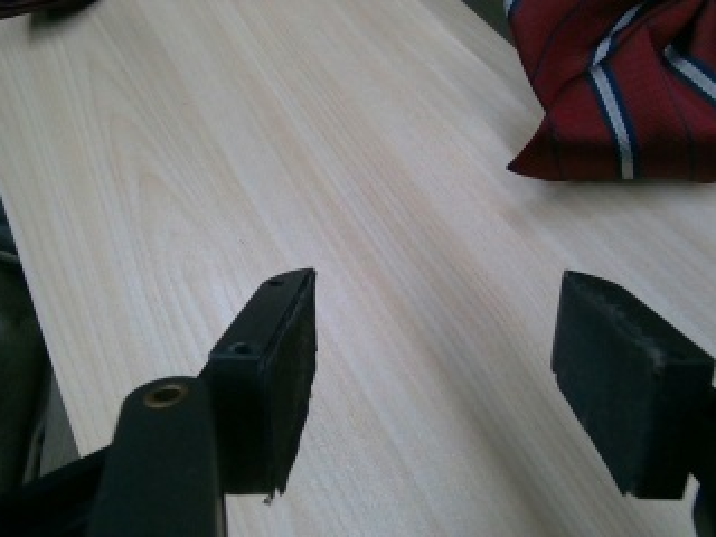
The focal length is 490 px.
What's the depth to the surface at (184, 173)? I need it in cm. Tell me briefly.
The camera is separated from the surface at (184, 173) by 22.0 centimeters.
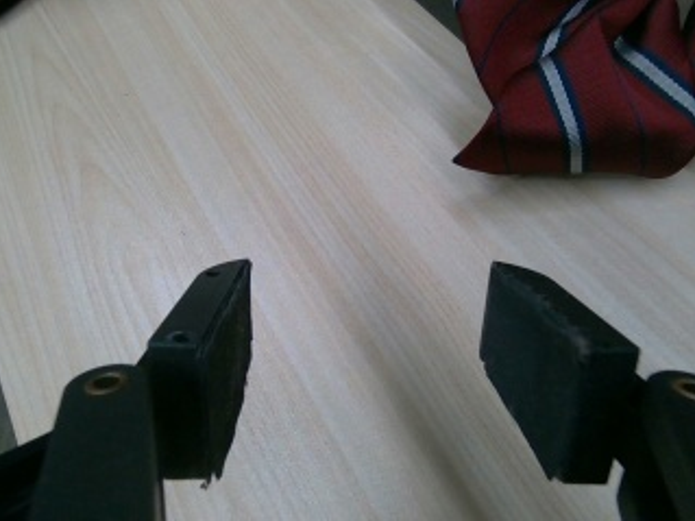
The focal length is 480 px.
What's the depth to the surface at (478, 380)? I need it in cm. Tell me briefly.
The camera is separated from the surface at (478, 380) by 15.2 centimeters.
